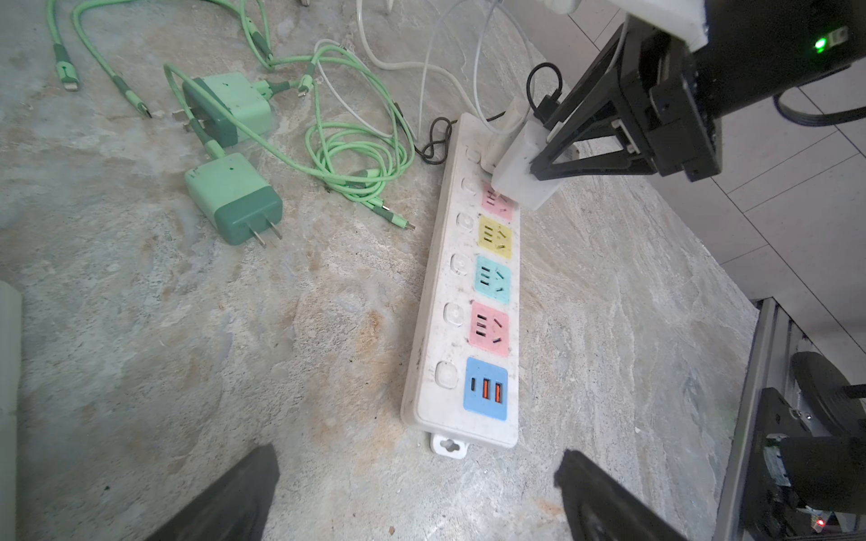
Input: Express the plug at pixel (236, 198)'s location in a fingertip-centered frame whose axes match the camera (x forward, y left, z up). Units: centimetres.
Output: (10.4, 11.8, 10.5)
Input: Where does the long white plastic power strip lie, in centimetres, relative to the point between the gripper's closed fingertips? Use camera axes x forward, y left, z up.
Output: (11.2, -3.0, -0.7)
